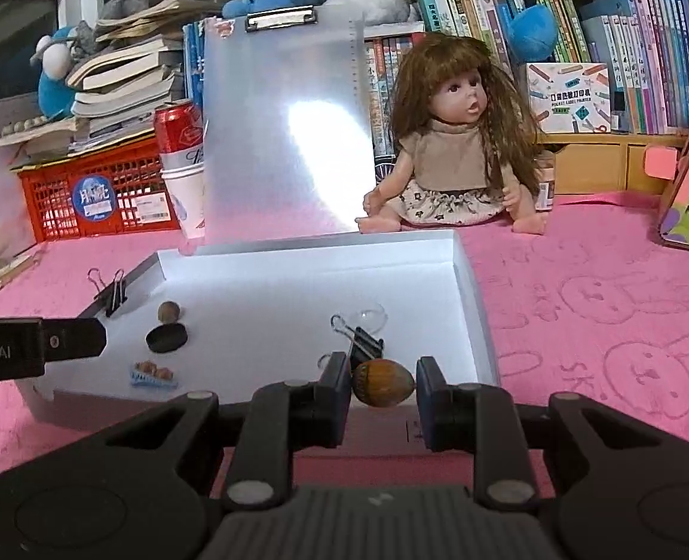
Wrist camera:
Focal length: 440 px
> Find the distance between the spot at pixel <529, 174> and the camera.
0.478 m
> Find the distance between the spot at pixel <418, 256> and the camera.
0.401 m
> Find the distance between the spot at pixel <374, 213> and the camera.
0.525 m
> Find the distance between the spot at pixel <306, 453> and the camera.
0.217 m
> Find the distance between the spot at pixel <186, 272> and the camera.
0.440 m
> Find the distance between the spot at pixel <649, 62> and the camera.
0.461 m
